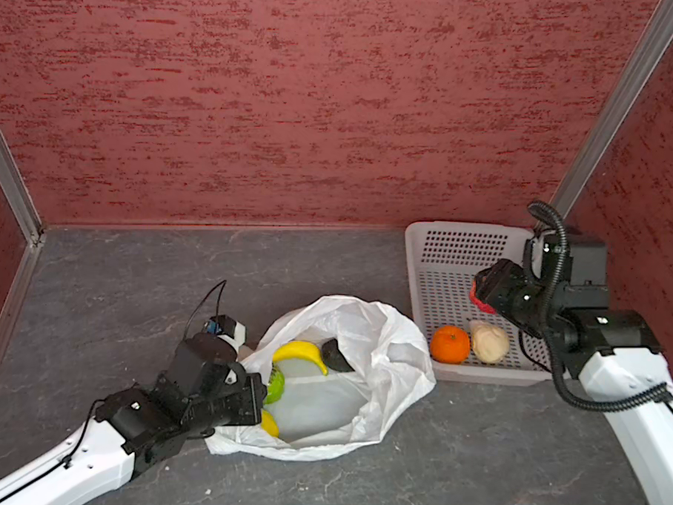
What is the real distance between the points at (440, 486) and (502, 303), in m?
0.340
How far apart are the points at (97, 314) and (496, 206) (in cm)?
91.1
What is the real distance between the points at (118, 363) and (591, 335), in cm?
77.4
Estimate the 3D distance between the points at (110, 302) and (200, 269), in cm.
20.2
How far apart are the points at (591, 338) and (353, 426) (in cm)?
38.0
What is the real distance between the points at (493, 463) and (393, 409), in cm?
26.5
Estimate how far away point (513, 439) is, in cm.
93.4
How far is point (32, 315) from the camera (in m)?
1.079
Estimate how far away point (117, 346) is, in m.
1.040
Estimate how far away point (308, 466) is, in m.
0.889
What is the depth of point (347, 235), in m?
1.246
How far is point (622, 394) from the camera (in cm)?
50.8
